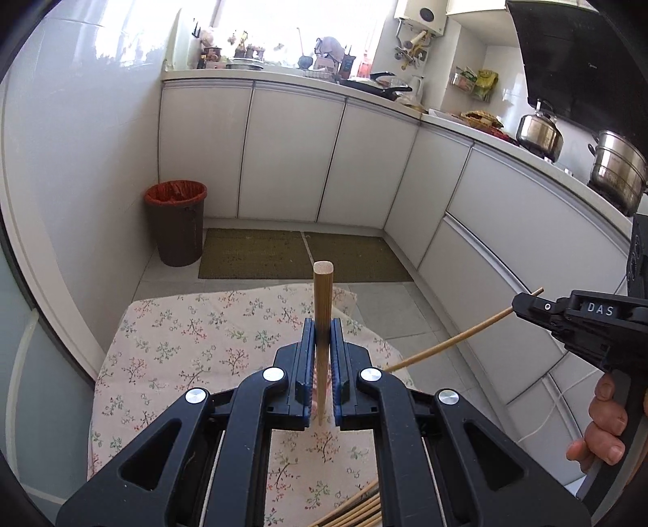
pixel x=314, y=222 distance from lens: 51.4 inches.
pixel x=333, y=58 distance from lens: 42.1 inches.
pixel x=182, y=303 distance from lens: 18.7 inches.
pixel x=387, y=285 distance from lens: 45.2 inches.
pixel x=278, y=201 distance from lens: 46.2 inches.
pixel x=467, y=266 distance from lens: 33.1 inches.
